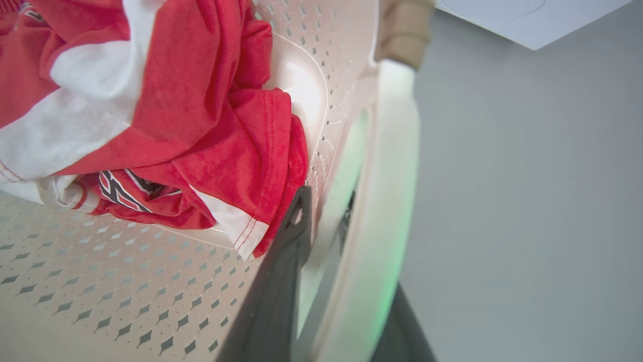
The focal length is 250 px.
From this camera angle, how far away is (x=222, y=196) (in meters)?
0.180

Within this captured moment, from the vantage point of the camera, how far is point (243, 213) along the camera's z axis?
180mm

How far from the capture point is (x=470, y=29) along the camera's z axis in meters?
0.330

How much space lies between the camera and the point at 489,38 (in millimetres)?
327
